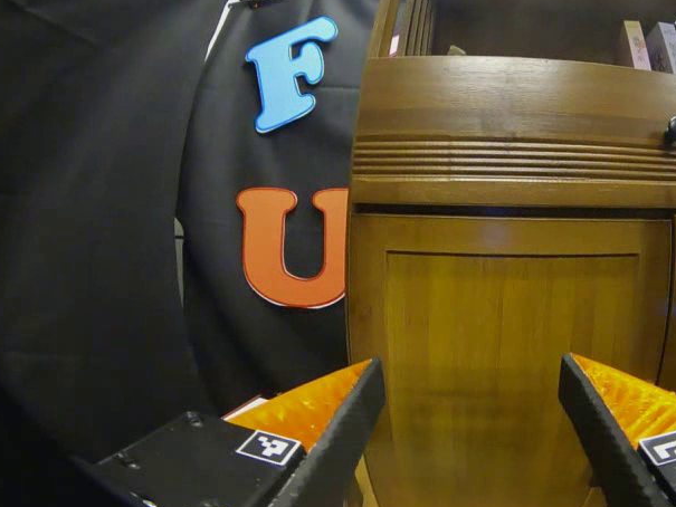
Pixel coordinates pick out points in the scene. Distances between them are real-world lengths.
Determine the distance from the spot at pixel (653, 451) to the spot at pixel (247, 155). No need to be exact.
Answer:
~82 centimetres
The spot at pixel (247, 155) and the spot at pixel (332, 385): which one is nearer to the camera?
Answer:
the spot at pixel (332, 385)
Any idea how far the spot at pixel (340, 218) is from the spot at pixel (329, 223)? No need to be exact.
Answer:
~3 centimetres
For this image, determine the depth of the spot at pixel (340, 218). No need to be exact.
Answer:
~73 centimetres
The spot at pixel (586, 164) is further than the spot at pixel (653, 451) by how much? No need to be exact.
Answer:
~15 centimetres
